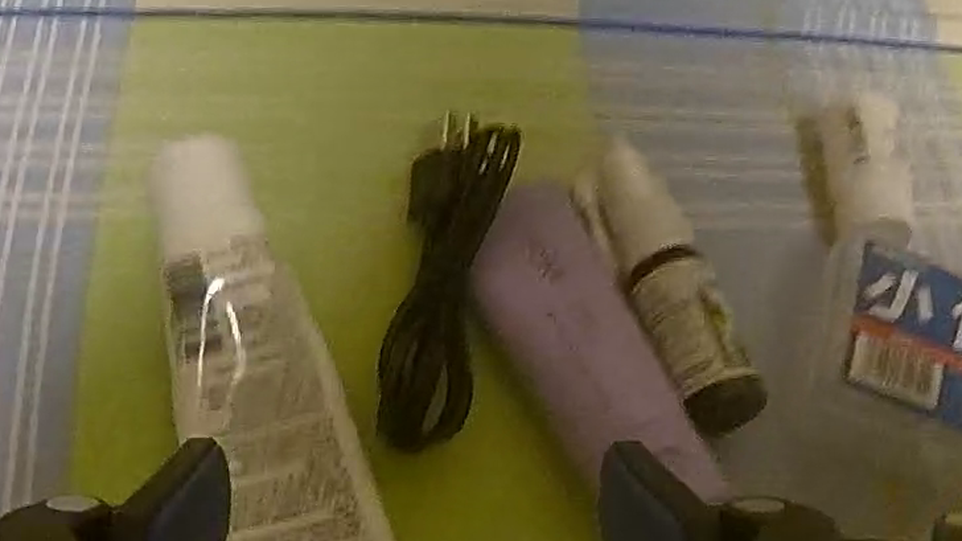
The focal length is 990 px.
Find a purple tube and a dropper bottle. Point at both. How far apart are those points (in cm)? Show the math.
Purple tube: pixel (587, 307), depth: about 24.7 cm
Dropper bottle: pixel (673, 282), depth: about 25.1 cm
Offset across the image: about 2.4 cm
Depth offset = 25.1 - 24.7 = 0.4 cm
Distance = sqrt(offset across the image^2 + depth offset^2) = sqrt(2.4^2 + 0.4^2) = 2.4 cm
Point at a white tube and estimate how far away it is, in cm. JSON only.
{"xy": [270, 385], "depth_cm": 23.1}
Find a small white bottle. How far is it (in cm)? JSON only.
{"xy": [863, 163], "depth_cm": 27.6}
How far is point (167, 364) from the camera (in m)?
0.249
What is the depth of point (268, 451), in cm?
22.7
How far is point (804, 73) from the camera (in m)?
0.322
